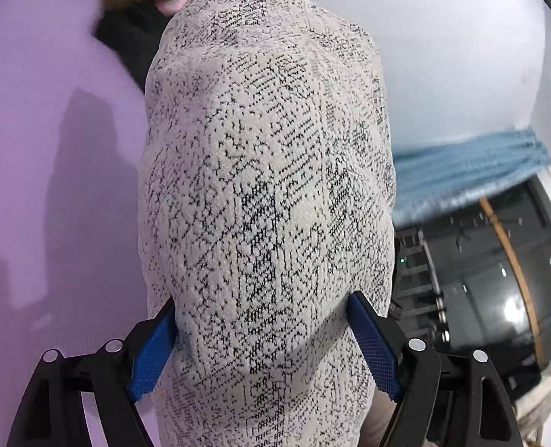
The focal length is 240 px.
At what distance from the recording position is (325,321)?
0.10 metres

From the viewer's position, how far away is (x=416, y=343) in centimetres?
6.7

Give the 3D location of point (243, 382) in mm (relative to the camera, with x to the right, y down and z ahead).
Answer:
(-12, 63, 82)

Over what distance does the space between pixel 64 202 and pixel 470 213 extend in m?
1.87

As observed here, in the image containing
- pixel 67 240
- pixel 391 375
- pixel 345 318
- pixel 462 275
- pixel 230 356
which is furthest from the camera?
pixel 462 275

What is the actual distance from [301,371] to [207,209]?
7.6 centimetres

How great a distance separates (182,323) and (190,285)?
0.02m

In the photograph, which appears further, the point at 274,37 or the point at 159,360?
the point at 274,37

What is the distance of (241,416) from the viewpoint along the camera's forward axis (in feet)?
0.26

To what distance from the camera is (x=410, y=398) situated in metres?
0.04

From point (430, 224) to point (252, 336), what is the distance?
1.62 meters

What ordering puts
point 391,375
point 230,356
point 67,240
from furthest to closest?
point 67,240, point 230,356, point 391,375

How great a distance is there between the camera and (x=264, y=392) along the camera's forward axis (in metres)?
0.08

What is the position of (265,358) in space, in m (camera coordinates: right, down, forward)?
(-0.003, 0.052, 0.084)

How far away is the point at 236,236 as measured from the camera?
0.09 metres

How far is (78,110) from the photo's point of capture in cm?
29.3

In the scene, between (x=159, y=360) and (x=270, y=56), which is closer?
(x=159, y=360)

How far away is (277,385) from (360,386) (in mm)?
58

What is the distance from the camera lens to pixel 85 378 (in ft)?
0.16

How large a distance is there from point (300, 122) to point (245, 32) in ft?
0.21

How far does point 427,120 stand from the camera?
4.188 ft

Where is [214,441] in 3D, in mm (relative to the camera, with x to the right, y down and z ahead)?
(-28, 101, 78)

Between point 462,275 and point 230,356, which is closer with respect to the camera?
point 230,356
